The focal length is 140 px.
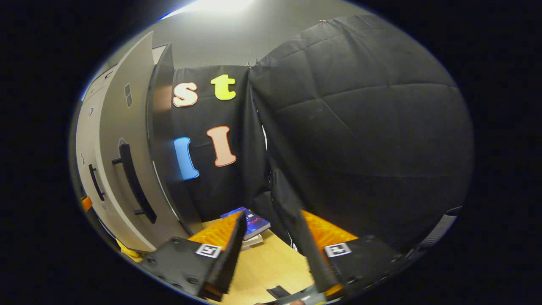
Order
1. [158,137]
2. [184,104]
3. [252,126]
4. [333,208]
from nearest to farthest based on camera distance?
[158,137], [333,208], [184,104], [252,126]

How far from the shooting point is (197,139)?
0.81 m

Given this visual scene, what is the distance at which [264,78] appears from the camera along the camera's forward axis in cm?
81.9

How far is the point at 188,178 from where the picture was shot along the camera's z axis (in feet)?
2.43

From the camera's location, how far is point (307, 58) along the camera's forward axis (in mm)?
497

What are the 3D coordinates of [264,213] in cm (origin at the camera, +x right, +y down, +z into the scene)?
(-6.2, 54.4, 103.9)

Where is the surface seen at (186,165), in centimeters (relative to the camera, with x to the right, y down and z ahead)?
(-54.2, 7.0, 73.6)

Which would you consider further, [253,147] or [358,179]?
[253,147]

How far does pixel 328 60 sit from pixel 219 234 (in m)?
0.69

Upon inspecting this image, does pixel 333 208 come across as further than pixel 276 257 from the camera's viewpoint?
Yes

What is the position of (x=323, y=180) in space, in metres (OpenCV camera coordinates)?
(0.262, 0.145, 0.647)

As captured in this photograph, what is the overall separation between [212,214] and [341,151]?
988mm

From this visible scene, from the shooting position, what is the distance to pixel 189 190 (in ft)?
2.54

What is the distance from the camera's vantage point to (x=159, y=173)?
0.28 m

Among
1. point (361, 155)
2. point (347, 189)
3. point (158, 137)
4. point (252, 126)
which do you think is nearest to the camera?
point (158, 137)

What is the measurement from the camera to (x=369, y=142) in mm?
401

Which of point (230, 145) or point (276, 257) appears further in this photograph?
point (230, 145)

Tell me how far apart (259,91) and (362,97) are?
0.72 metres

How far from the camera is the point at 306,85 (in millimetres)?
561

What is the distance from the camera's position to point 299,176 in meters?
0.79

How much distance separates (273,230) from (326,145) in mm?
951

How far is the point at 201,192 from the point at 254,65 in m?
1.33

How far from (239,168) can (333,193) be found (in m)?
0.69
